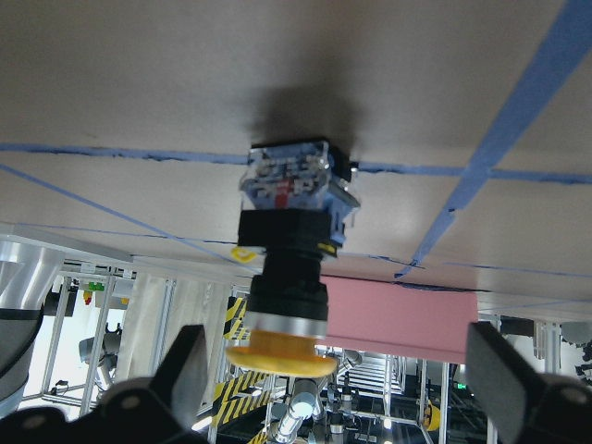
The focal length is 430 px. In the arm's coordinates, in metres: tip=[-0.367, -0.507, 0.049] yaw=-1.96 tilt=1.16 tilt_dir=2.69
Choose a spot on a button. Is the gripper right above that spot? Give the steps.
Button: pixel (288, 268)
Spot straight below the gripper: (334, 325)
Gap right in the image ≈ -0.019 m
Gap up in the image ≈ 0.009 m
Image right, in the arm's axes = (cos(yaw), sin(yaw)) = (cos(-1.96), sin(-1.96)) = (-0.379, -0.925)
Image up, in the arm's axes = (-sin(yaw), cos(yaw)) = (0.925, -0.379)
Move = gap right · image right + gap up · image up = -0.019 · (-0.379, -0.925) + 0.009 · (0.925, -0.379) = (0.016, 0.014) m
Target = tip + move = (-0.367, -0.507) + (0.016, 0.014) = (-0.351, -0.493) m
Length of the move = √(0.016² + 0.014²) = 0.021 m
Lined up (within 0.02 m)? 0.021 ≥ 0.02, so no
